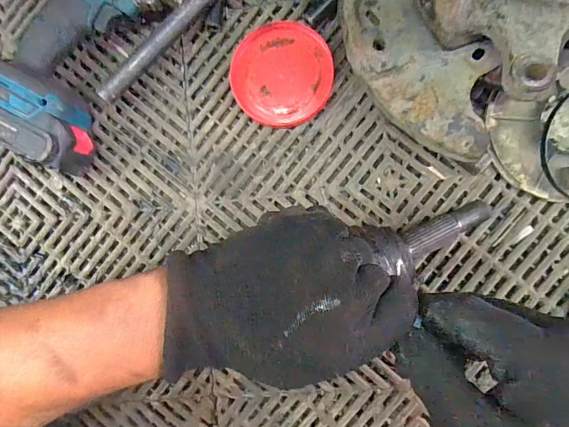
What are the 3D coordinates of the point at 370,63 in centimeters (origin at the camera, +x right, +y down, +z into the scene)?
(6.7, -11.7, 28.8)

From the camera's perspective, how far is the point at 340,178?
1.235 feet

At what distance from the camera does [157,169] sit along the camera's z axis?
0.396 metres

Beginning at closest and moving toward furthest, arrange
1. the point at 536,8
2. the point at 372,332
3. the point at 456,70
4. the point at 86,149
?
the point at 372,332
the point at 536,8
the point at 456,70
the point at 86,149

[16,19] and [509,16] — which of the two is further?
[16,19]

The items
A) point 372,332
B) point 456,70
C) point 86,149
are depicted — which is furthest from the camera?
point 86,149

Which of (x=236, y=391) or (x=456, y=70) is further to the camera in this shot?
(x=236, y=391)

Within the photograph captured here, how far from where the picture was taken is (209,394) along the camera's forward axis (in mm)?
386

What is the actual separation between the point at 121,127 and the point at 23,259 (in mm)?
178

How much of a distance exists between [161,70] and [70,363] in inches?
12.48

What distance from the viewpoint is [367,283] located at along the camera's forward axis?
0.188 metres

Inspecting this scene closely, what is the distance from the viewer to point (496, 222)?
35.8 centimetres

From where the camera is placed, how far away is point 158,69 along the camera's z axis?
1.298 ft

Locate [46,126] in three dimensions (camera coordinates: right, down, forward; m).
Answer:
(-0.210, -0.076, 0.326)

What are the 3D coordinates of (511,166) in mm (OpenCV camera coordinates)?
(214, -44, 349)

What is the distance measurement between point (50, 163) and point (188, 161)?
4.91 inches

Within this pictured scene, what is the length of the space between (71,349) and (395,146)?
1.035 feet

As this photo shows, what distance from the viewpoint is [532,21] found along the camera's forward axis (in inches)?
9.50

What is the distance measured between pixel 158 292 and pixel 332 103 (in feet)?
0.885

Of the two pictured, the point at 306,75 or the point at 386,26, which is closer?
the point at 386,26

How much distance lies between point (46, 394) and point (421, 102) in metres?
0.288

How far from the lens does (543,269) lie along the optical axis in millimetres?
351

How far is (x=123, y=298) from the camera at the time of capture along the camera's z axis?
7.21 inches
